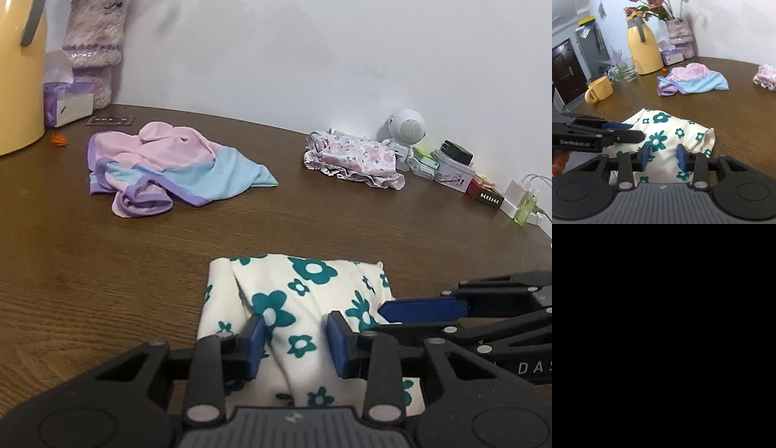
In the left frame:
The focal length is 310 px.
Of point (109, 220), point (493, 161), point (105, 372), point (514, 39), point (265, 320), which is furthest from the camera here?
point (493, 161)

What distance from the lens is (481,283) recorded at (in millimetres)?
177

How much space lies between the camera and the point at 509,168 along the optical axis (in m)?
0.698

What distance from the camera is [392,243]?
350 millimetres

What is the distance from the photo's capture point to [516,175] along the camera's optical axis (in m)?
0.708

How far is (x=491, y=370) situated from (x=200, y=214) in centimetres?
28.3

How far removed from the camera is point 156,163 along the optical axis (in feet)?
1.056

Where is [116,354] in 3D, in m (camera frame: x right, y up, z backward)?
(-0.101, -0.078, -0.160)

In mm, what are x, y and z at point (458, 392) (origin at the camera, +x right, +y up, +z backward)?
(43, -39, -55)

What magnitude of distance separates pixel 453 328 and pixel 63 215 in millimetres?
328

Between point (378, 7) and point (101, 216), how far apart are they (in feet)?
2.091

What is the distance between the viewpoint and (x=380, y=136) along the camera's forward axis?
669 mm

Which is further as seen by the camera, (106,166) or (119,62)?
(119,62)

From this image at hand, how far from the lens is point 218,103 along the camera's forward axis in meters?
0.627

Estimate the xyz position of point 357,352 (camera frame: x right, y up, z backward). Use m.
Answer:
(0.029, -0.046, -0.100)

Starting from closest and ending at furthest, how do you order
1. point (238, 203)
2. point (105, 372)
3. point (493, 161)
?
point (105, 372) < point (238, 203) < point (493, 161)

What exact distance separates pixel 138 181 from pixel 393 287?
0.271 metres

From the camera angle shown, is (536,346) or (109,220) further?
(109,220)

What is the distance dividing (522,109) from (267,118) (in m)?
0.692

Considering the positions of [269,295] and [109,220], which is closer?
[269,295]

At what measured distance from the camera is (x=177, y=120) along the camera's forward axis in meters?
0.549

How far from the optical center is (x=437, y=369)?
68 mm

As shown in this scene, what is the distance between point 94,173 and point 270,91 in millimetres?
432
